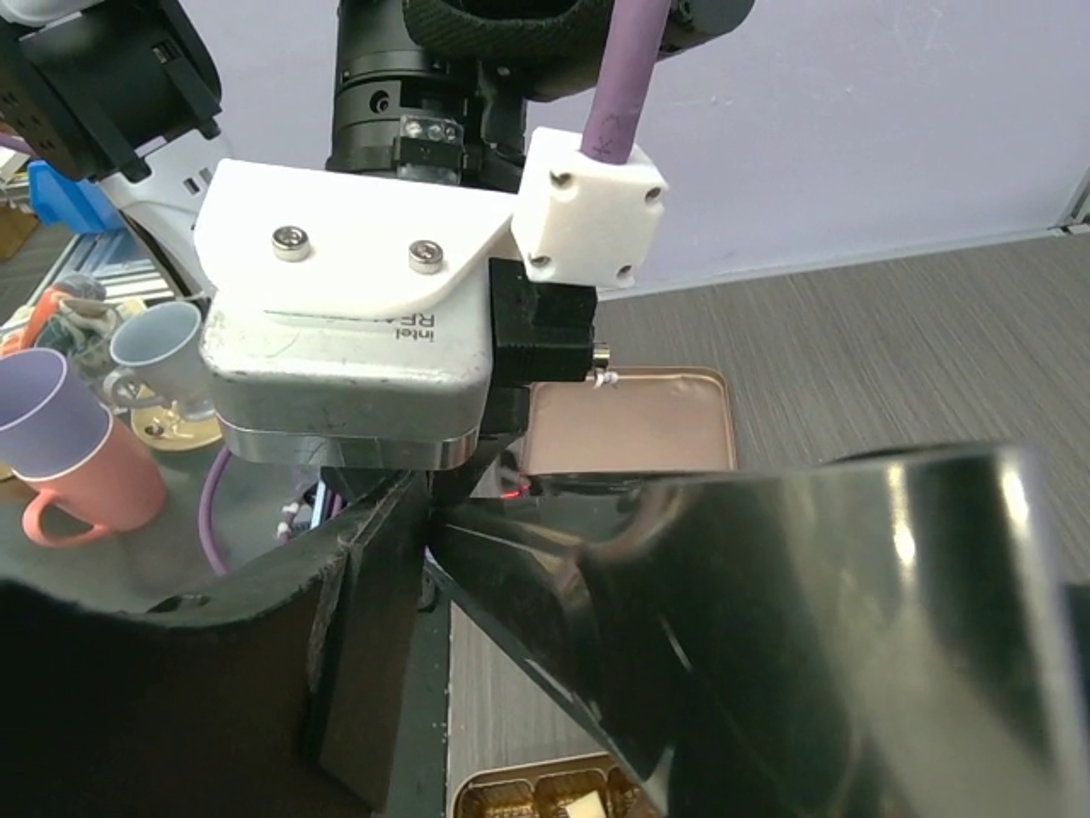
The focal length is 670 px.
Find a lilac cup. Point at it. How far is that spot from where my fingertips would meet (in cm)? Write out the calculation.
Where the fingertips would meet: at (535, 489), depth: about 14.9 cm
Lilac cup: at (55, 421), depth: about 49.7 cm
Ahead = object depth - fingertip depth = 49.7 - 14.9 = 34.8 cm
Right of the fingertips: about -36.8 cm
Down from the fingertips: about -0.8 cm
Distance = sqrt(ahead^2 + right^2 + down^2) = sqrt(34.8^2 + (-36.8)^2 + (-0.8)^2) = 50.7 cm
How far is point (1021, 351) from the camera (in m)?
0.606
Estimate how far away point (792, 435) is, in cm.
58.1
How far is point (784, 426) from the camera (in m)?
0.588
